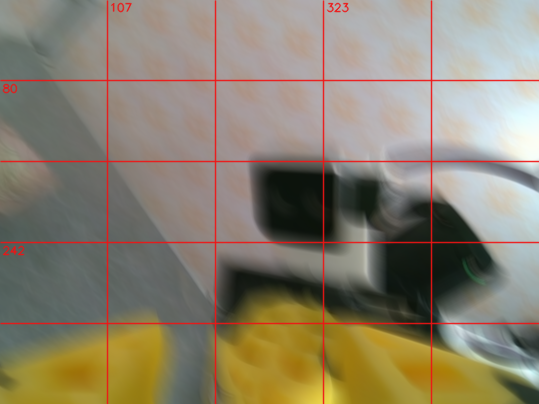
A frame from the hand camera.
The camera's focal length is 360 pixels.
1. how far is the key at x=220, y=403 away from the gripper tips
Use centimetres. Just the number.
4
